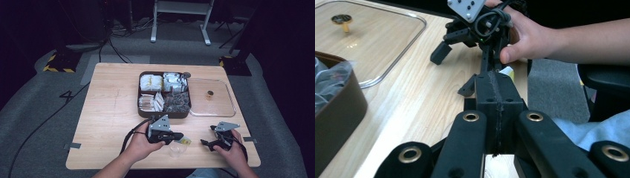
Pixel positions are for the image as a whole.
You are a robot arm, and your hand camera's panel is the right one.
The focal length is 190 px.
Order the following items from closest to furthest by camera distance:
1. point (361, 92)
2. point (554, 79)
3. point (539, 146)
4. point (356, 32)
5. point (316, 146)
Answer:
point (539, 146) → point (316, 146) → point (361, 92) → point (356, 32) → point (554, 79)

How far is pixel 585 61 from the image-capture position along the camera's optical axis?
327 millimetres

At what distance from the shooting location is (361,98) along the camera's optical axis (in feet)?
0.78

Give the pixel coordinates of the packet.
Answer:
(508,72)

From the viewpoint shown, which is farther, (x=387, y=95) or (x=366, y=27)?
(x=366, y=27)

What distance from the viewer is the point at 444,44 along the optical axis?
31.9 cm

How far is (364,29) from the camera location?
15.41 inches

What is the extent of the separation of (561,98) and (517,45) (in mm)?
1010

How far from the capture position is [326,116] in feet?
0.61

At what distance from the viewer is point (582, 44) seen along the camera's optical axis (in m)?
0.30

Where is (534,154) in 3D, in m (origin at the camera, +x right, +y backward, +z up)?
(0.022, -0.064, -0.023)

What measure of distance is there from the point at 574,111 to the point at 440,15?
954 millimetres

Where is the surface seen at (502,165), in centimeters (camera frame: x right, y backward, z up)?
(3.7, -22.5, -9.3)

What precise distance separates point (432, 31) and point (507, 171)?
32.4 cm

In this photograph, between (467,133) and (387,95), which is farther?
(387,95)

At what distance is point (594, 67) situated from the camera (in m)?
0.33

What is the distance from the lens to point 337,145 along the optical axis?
0.21m

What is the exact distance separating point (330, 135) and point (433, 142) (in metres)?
0.11
